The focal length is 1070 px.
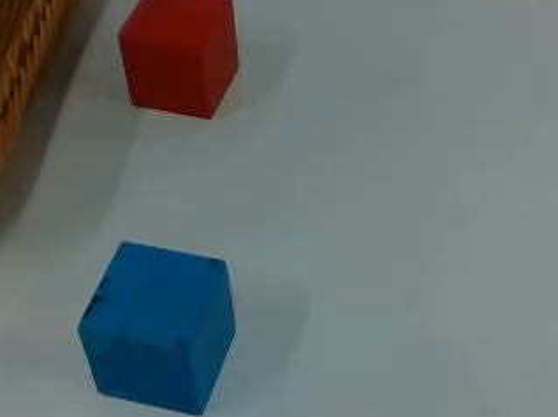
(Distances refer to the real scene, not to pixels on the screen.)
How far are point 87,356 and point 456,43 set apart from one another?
11.63 inches

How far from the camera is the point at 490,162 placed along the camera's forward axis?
0.550 m

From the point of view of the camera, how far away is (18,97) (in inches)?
20.57

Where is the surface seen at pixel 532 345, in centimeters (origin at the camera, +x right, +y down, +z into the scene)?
(11.0, 6.0, 46.9)

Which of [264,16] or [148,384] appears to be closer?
[148,384]

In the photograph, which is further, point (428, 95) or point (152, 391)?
point (428, 95)

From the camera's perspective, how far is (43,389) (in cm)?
46.8

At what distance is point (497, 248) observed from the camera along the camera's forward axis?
50.9cm

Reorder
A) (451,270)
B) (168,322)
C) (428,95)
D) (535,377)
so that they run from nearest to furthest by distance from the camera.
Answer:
(168,322) → (535,377) → (451,270) → (428,95)

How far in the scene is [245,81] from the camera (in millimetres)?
608

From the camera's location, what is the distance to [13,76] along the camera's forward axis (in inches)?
20.71

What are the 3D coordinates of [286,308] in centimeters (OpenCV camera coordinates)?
(0.3, 4.6, 49.2)

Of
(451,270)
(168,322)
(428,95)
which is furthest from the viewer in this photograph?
(428,95)

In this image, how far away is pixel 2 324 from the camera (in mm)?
496

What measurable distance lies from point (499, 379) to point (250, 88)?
0.229 meters

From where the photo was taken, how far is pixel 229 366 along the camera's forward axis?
0.470 m

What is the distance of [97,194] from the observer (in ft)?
1.811

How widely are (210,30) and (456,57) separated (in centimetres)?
14.3

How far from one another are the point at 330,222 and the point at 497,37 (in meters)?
0.168

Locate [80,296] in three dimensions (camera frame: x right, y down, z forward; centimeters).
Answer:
(-9.4, 4.2, 50.5)

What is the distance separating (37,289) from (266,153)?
0.140m

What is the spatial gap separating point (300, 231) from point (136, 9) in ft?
0.507

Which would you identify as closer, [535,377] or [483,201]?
[535,377]
